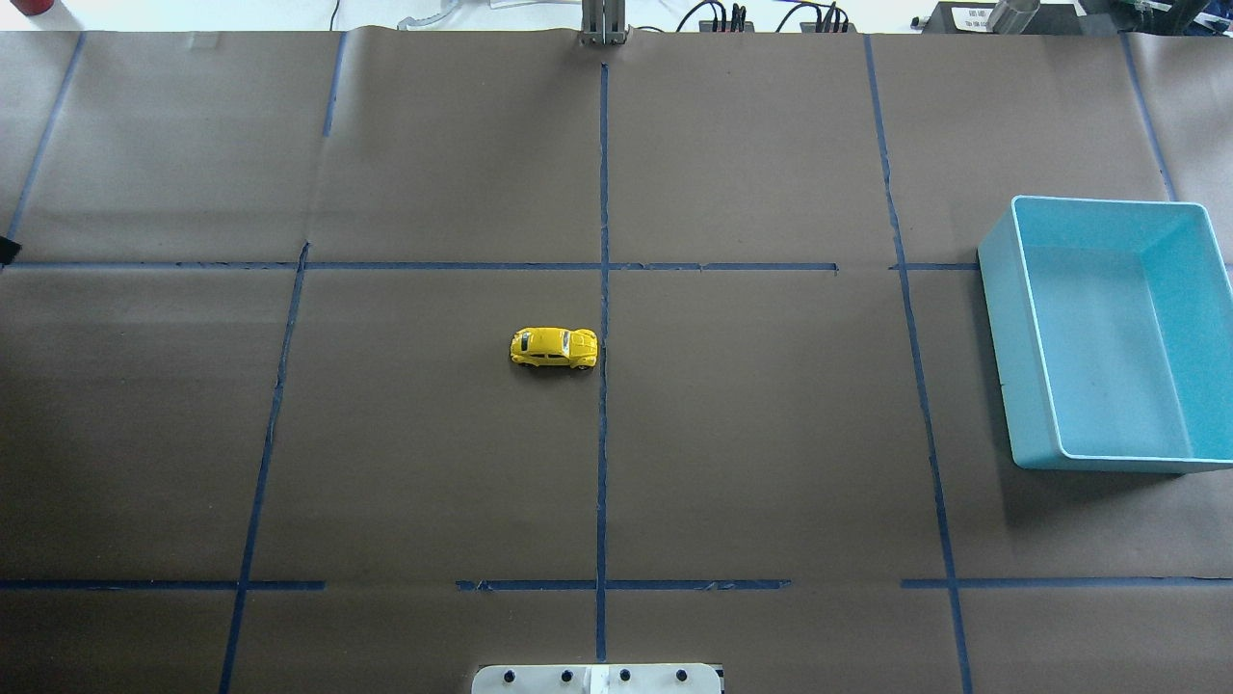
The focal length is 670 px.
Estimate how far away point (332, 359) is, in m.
0.849
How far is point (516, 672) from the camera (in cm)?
71.0
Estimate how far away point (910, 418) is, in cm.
82.7
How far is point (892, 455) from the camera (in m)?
0.814
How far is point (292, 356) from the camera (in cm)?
85.2
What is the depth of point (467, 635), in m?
0.738
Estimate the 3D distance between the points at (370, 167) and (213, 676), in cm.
65.0
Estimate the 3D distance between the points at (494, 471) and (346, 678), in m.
0.263
